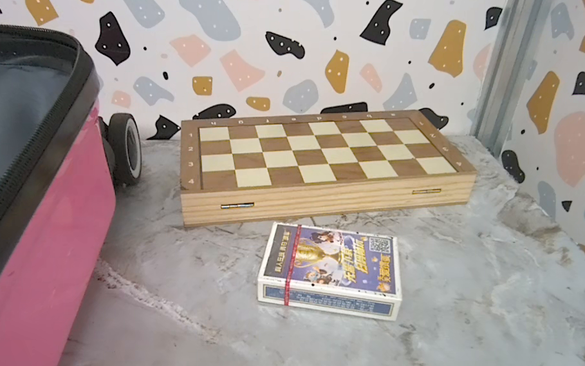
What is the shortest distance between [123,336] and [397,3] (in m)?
0.391

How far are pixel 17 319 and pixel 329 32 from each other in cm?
38.8

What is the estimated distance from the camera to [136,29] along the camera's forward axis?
447 mm

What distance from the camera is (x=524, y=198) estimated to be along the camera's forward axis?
0.389 metres

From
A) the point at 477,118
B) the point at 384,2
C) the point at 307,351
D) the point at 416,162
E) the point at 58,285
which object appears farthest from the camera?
the point at 477,118

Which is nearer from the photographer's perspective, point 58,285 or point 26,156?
point 26,156

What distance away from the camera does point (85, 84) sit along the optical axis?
0.771ft

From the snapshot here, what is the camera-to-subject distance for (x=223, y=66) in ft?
1.551

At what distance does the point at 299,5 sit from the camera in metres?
0.455

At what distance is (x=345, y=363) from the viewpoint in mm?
234

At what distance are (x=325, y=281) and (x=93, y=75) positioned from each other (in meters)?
0.171

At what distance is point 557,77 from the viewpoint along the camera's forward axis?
0.441 meters

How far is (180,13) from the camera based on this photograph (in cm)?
44.7

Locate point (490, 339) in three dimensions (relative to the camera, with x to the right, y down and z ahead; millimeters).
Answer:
(121, 89, 253)

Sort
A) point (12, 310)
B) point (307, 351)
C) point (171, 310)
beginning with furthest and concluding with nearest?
point (171, 310) → point (307, 351) → point (12, 310)

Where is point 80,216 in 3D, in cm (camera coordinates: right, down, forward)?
(-11.4, 1.8, 23.2)

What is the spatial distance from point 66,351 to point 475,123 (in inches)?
18.94

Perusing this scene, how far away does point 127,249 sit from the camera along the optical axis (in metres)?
0.309

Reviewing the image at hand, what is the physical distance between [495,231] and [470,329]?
0.113 metres

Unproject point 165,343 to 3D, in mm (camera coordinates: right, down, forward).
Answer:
(-74, 87, 240)

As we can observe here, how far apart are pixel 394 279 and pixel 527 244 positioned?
0.450 feet

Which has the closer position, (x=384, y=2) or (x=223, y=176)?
(x=223, y=176)
